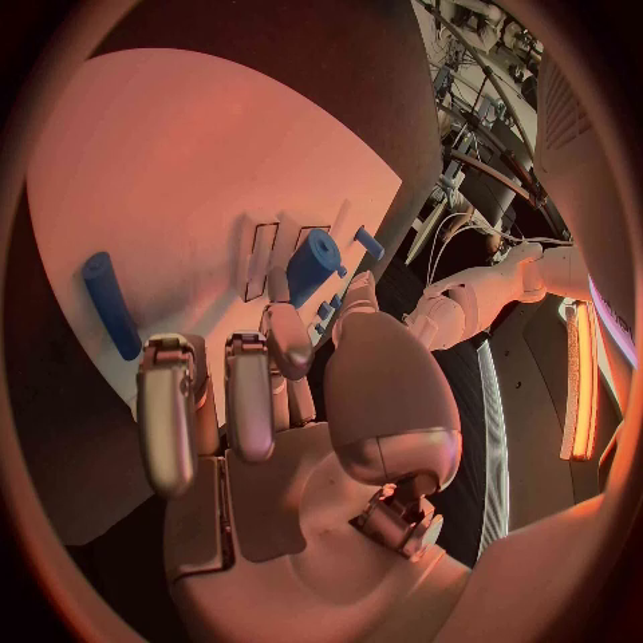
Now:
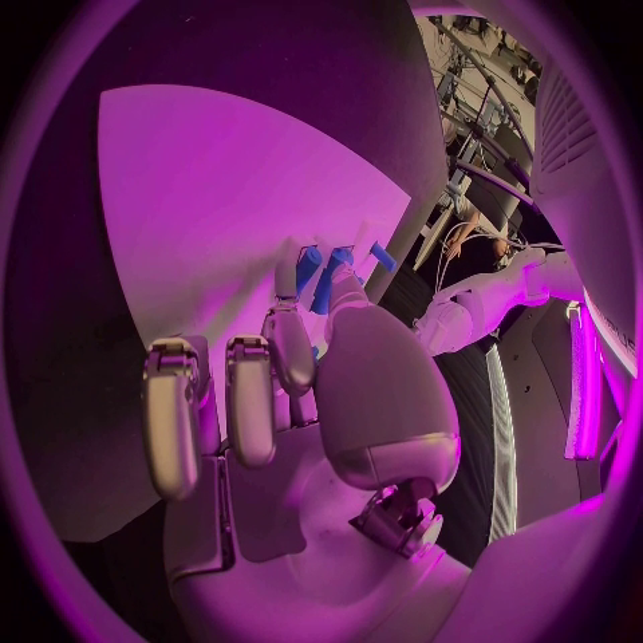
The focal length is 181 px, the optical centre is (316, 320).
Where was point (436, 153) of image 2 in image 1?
[429, 136]
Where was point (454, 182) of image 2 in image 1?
[448, 176]
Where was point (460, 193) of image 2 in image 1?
[453, 188]
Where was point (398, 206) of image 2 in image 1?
[388, 189]
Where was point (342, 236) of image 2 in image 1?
[320, 215]
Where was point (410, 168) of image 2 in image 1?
[401, 147]
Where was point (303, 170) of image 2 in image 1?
[261, 128]
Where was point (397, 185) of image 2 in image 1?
[386, 164]
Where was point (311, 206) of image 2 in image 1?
[276, 175]
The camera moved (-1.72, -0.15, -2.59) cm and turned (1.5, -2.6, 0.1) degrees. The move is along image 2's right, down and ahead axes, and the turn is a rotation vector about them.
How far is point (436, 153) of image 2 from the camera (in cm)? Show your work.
Same point in image 1: (429, 136)
Lens distortion: too large to triangulate
Estimated depth ≈ 24.8 cm
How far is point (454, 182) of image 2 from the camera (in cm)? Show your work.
Same point in image 1: (448, 176)
Lens distortion: too large to triangulate
Estimated depth ≈ 88.3 cm
